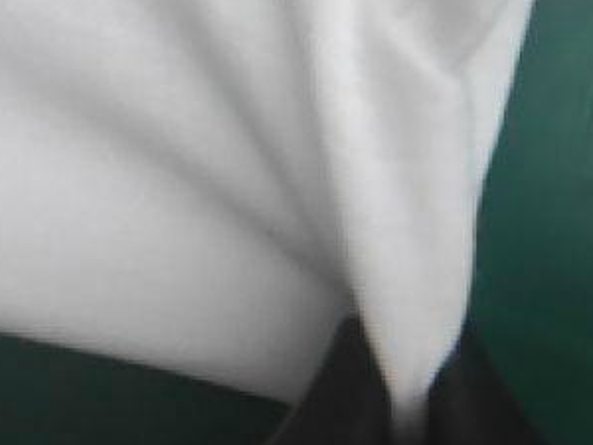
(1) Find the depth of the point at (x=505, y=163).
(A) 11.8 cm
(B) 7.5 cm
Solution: A
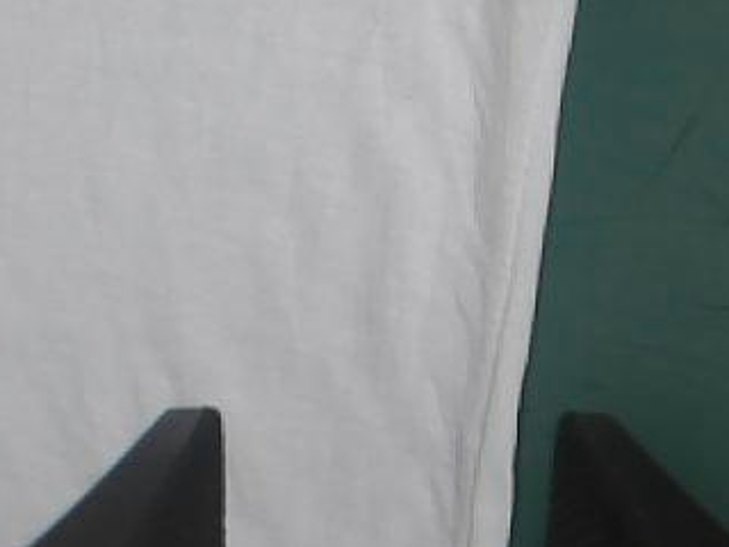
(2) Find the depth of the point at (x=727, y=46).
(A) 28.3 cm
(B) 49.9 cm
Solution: A
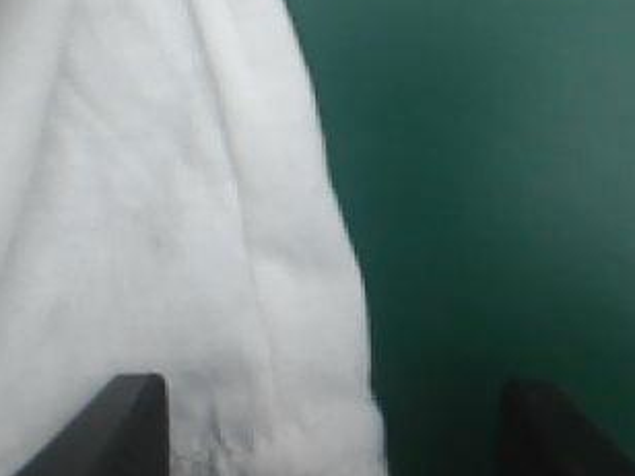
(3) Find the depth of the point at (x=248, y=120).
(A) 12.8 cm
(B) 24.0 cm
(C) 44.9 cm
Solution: A
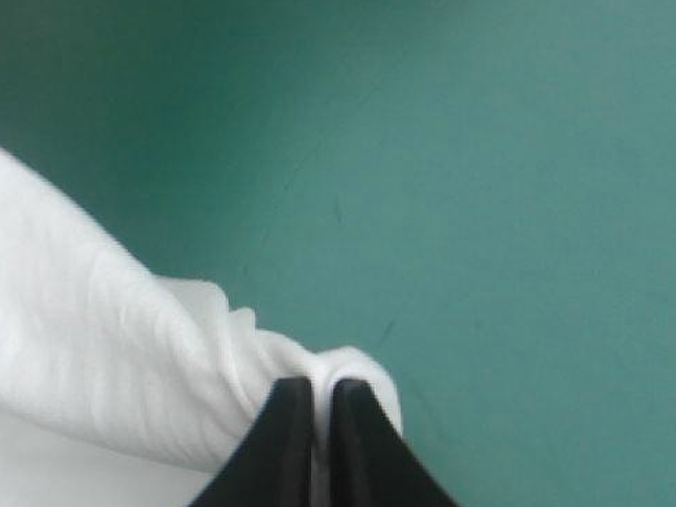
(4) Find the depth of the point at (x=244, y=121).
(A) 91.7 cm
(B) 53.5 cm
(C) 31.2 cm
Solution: C
